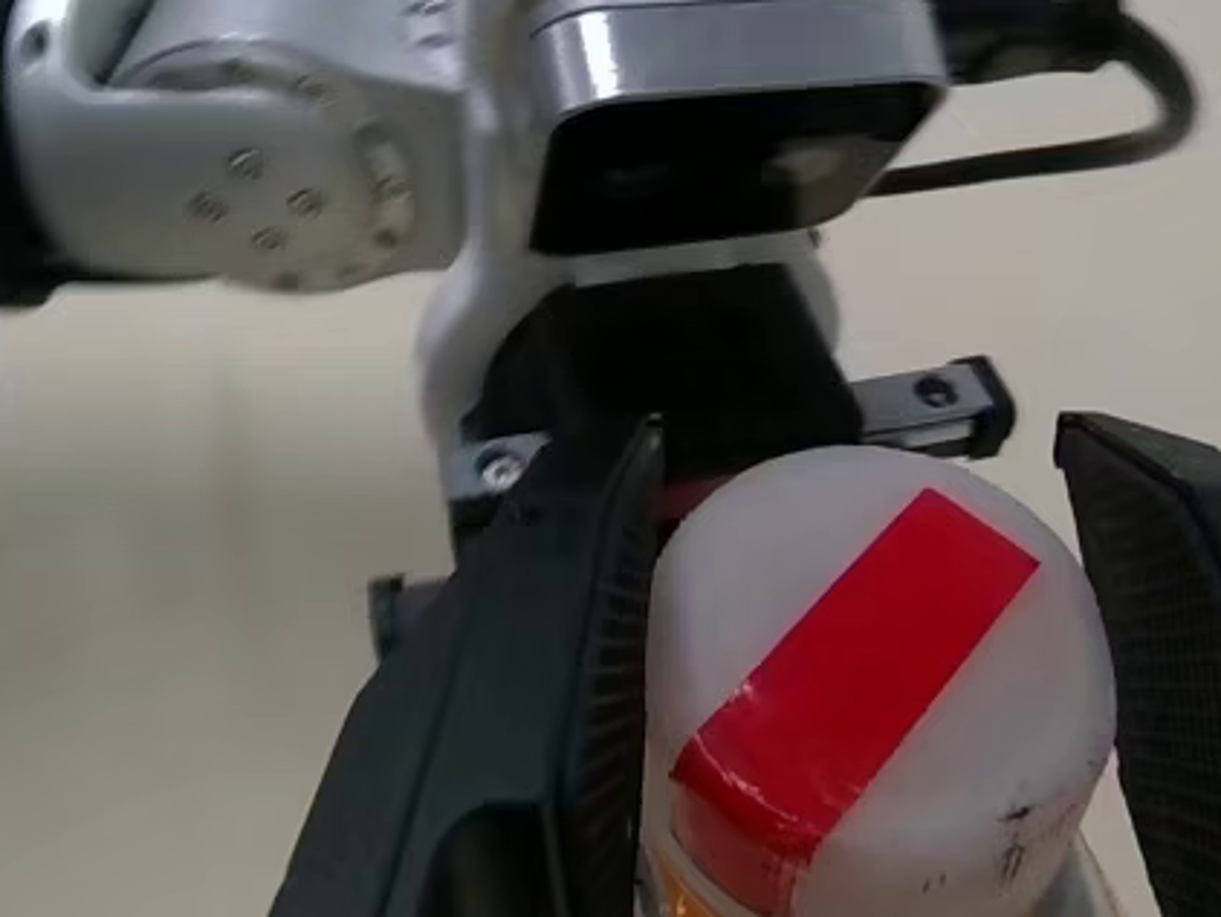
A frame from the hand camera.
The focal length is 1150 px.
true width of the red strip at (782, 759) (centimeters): 1.1
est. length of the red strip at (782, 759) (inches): 1.3
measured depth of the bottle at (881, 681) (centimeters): 8.4
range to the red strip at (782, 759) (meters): 0.079
